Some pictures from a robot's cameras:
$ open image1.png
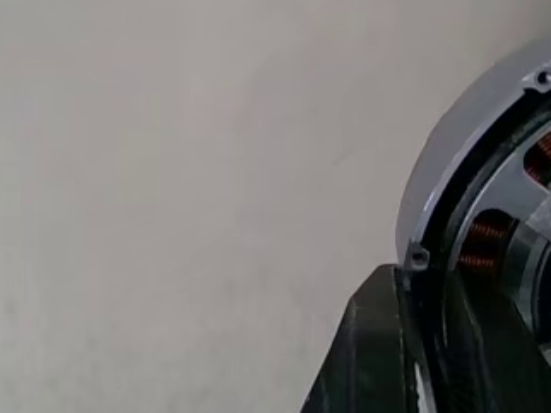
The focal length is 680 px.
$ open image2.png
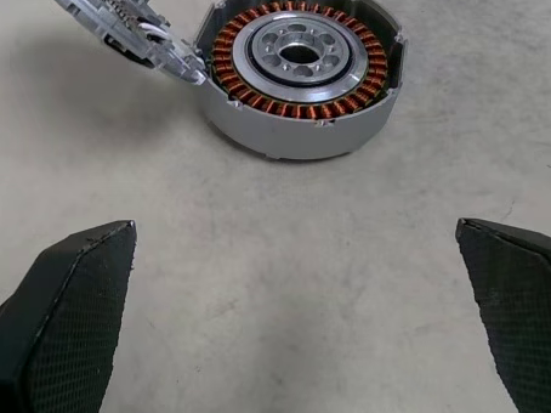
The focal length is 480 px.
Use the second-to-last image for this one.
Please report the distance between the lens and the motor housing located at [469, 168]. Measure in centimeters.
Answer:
8.8 centimetres from the camera.
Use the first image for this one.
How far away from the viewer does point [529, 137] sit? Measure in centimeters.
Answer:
The camera is 8.3 centimetres from point [529, 137].
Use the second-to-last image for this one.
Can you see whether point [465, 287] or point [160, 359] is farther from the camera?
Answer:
I'd go with point [160, 359].
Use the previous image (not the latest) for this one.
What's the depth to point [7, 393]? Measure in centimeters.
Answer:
33.4 centimetres or so.
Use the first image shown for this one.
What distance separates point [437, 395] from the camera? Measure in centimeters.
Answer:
About 9.2 centimetres.
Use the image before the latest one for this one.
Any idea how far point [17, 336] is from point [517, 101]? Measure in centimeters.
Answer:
Straight line: 29.3 centimetres.
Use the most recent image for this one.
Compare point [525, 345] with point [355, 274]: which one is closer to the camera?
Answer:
Point [525, 345], by the look of it.
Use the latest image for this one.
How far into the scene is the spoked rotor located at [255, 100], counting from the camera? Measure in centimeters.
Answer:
Looks like 15.1 centimetres.
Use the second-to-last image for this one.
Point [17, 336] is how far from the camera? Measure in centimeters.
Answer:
Roughly 32.5 centimetres.
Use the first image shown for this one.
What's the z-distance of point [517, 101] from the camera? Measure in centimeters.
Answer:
Roughly 8.5 centimetres from the viewpoint.
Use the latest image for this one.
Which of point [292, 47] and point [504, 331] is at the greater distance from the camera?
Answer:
Point [292, 47], it's more distant.
